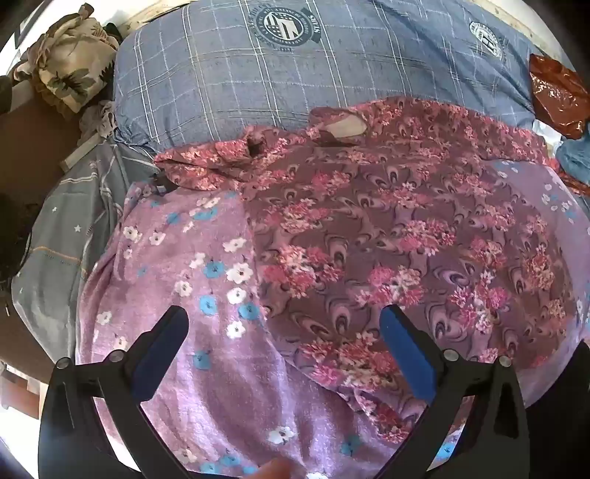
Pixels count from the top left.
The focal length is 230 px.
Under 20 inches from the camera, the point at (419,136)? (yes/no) Yes
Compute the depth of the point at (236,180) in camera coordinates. 12.4 inches
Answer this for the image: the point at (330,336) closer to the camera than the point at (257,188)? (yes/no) Yes
